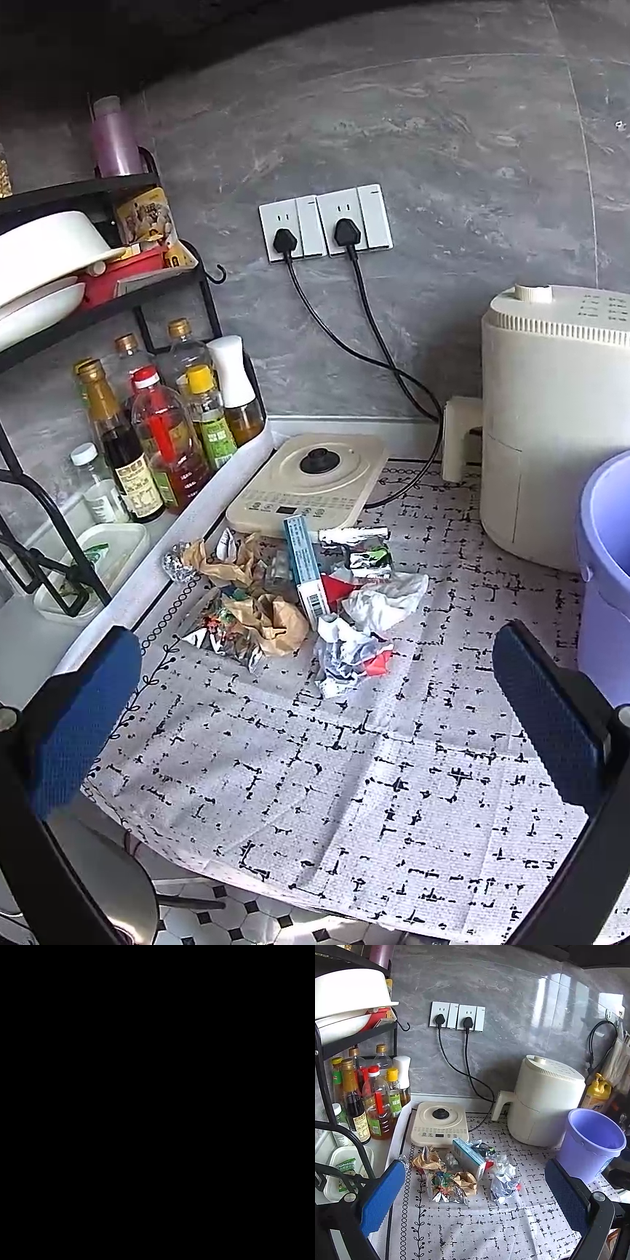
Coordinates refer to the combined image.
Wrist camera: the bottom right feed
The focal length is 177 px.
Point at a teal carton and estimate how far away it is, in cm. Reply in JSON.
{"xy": [468, 1161], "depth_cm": 40.2}
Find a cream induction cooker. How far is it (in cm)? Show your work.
Pixel: (438, 1124)
Opposite edges: (413, 1124), (467, 1126)
Size in the image = √((467 − 413)² + (1126 − 1124)²) = 54 px
Actual size ≈ 17.1 cm
Depth = focal length × actual size ÷ size in the image = 177 × 17.1 ÷ 54 = 56.1 cm
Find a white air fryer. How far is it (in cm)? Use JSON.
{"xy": [546, 1100], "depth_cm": 45.8}
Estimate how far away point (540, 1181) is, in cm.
43.1
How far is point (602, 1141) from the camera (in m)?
0.442
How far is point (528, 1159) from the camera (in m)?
0.499
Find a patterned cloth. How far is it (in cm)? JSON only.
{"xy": [474, 1237], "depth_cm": 28.5}
